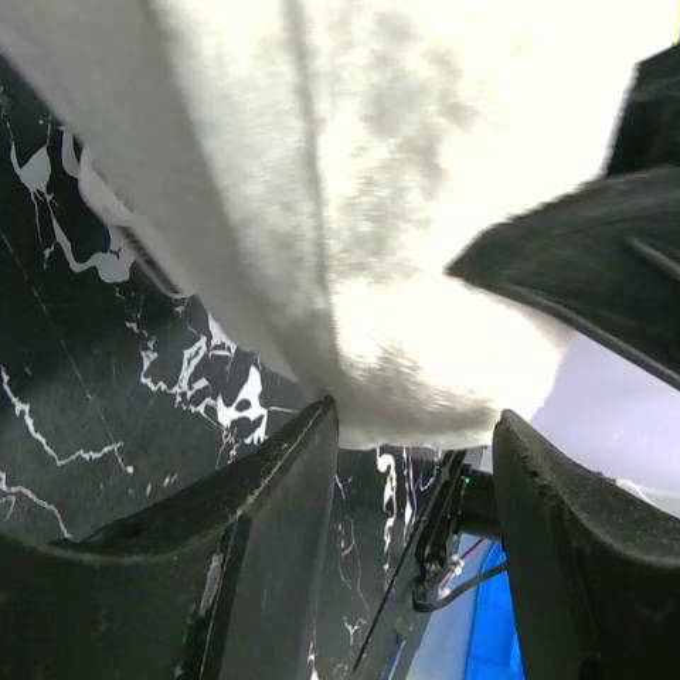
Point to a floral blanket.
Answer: The camera can't see the floral blanket from here.
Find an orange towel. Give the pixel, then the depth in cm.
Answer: I can't see the orange towel here.
Give the pixel coordinates of the towel.
Answer: [397, 213]
